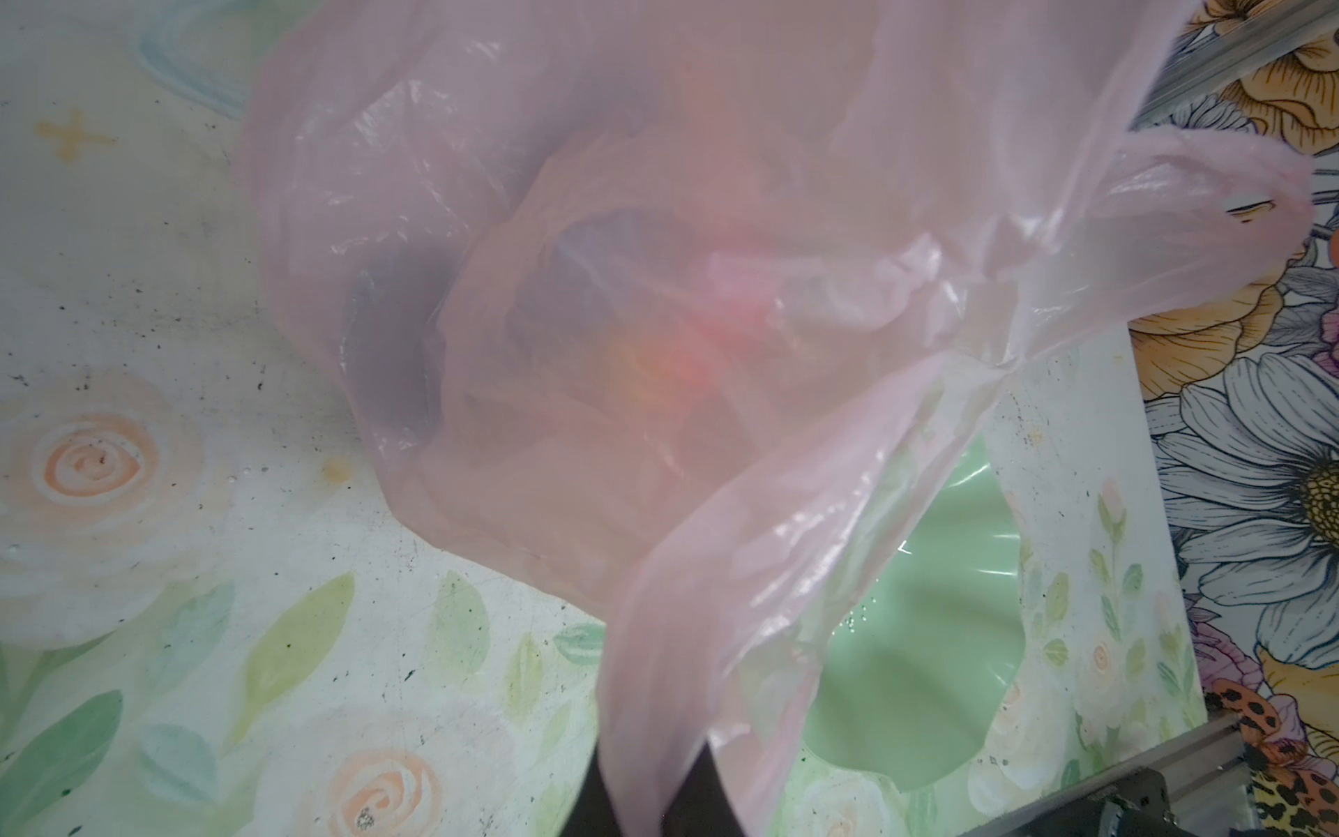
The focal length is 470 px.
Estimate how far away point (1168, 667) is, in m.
0.501
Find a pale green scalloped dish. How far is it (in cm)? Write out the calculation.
Pixel: (927, 643)
Edges: (870, 771), (1001, 490)
Apparent size = √((1001 - 870)² + (771 - 490)²) = 310 px
True size ≈ 19.6 cm
Depth = focal length × true size / apparent size = 470 × 19.6 / 310 = 29.7 cm
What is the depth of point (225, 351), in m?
0.212
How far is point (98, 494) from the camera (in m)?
0.187
